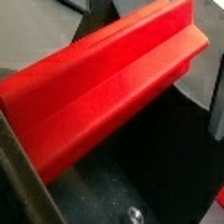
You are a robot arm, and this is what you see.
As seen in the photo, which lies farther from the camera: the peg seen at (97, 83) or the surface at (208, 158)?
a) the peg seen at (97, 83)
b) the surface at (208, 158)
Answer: b
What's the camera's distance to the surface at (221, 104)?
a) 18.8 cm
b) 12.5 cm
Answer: b
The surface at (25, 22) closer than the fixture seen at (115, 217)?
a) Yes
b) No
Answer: b
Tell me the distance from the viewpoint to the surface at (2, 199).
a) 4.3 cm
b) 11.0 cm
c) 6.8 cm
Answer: b
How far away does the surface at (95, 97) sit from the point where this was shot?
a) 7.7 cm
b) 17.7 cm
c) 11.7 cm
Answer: c
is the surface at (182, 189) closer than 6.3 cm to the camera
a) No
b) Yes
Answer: a
